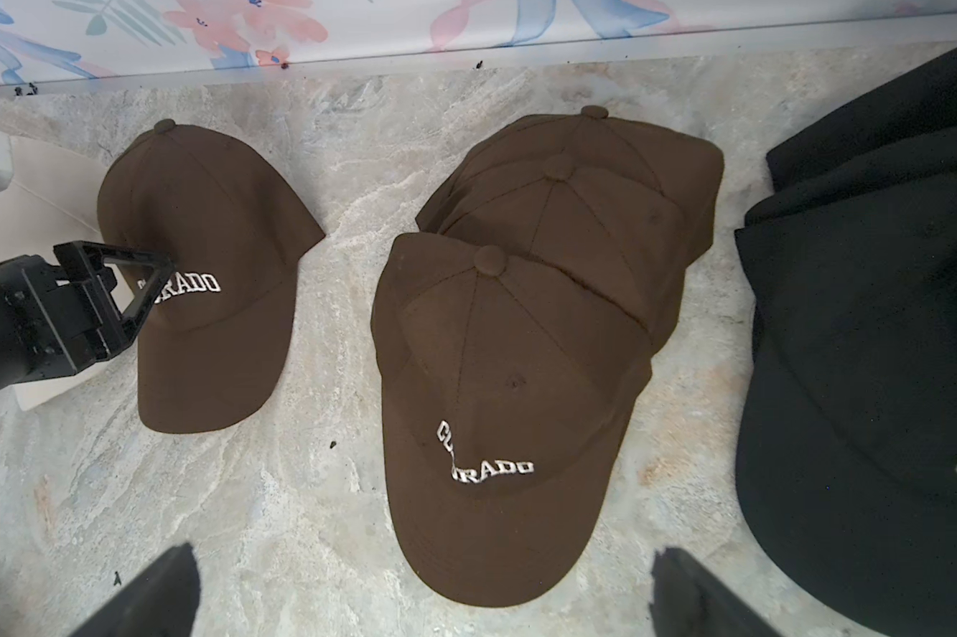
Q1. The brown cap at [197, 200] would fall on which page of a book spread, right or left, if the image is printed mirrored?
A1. right

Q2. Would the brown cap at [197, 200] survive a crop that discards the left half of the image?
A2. no

